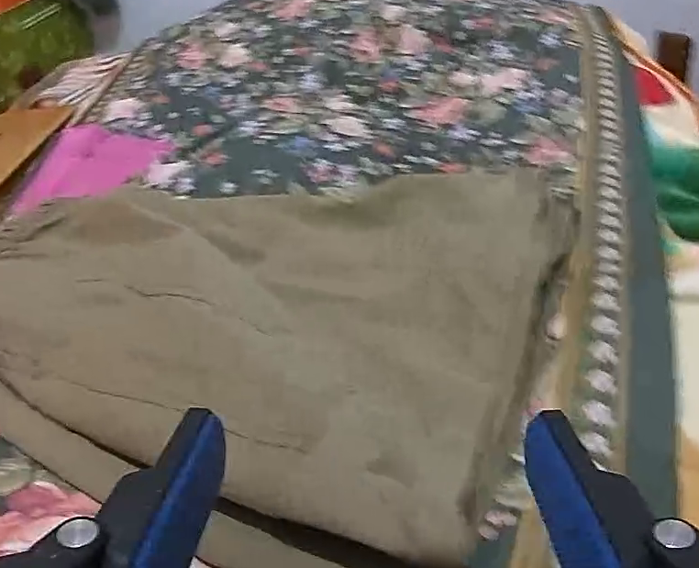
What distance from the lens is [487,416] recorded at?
0.258m

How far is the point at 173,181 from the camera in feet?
1.539

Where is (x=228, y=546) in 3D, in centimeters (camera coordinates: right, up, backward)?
(-4.4, -9.4, -18.6)

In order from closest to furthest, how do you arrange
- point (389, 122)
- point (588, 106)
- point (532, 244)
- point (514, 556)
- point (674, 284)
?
1. point (514, 556)
2. point (674, 284)
3. point (532, 244)
4. point (588, 106)
5. point (389, 122)

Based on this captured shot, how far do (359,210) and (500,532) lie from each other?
25.1cm

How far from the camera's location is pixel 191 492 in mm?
95

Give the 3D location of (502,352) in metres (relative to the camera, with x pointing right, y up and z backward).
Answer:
(0.081, -0.037, -0.293)

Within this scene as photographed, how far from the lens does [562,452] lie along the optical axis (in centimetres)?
9.7

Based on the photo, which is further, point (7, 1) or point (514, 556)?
point (7, 1)

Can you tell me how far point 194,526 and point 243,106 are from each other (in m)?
0.710

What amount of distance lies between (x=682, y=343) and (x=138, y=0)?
6.178ft

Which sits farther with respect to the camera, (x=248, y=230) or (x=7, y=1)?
(x=7, y=1)

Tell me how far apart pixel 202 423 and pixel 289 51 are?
741 millimetres

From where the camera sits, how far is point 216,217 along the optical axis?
0.400 m

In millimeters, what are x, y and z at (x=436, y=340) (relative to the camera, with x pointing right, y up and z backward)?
(46, -30, -300)

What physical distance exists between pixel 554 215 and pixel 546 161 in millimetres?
110

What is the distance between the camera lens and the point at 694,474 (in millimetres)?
207

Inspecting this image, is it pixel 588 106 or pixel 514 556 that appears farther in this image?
pixel 588 106

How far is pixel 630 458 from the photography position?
224 mm

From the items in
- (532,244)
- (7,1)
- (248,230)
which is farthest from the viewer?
(7,1)

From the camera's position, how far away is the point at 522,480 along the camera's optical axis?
232 mm

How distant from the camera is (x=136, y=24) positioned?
1.682 meters

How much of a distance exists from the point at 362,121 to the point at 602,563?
0.521 meters
